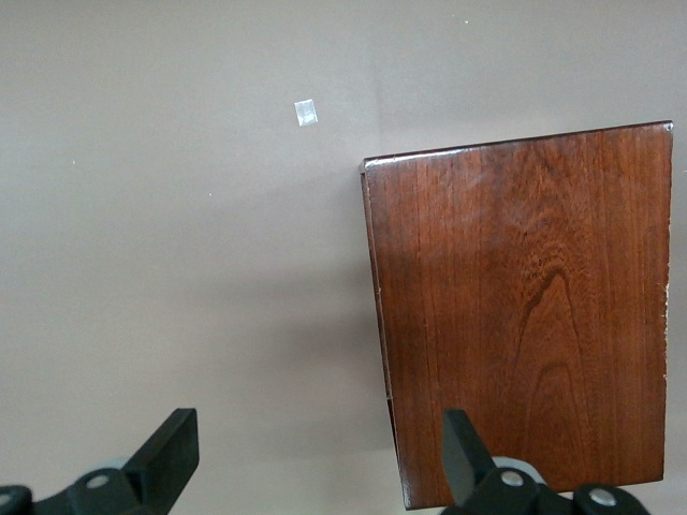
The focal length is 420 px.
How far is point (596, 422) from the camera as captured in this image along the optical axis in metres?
0.390

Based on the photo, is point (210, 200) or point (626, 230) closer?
point (626, 230)

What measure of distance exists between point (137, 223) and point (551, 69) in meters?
0.575

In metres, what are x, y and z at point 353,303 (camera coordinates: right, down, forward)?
(0.010, 0.057, 0.580)

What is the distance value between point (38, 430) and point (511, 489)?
2.450 ft

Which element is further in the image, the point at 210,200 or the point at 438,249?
the point at 210,200

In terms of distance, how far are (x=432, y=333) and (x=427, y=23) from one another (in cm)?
38.7

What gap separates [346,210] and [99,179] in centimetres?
32.9

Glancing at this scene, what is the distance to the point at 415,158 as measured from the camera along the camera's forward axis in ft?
1.119

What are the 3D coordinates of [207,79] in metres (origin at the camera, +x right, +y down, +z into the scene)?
(-0.176, -0.231, 0.523)

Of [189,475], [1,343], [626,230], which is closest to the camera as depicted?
[189,475]

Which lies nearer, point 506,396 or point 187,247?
point 506,396

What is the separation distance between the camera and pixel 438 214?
0.350 metres

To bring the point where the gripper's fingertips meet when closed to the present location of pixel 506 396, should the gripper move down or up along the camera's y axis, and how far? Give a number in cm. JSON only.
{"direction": "down", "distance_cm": 6.2}

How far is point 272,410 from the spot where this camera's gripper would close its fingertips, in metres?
0.484

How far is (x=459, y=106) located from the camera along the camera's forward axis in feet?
1.745

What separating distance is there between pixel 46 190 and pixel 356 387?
0.502 m

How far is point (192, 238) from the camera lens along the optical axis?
0.562 metres

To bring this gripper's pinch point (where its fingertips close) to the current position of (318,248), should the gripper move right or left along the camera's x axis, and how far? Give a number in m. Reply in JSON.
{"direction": "left", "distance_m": 0.028}

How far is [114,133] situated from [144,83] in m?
0.076

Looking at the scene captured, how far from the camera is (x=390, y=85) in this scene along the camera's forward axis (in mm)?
526

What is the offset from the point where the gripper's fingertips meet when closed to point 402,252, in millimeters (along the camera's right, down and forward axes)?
(57, -70, 192)

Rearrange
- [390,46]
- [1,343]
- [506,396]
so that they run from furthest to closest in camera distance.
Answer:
1. [1,343]
2. [390,46]
3. [506,396]

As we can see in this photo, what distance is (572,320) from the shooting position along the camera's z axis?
0.369m

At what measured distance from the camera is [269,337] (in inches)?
23.20

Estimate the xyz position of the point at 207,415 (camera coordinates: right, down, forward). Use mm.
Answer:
(-206, 227, 612)

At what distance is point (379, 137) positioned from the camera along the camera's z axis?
1.769 feet
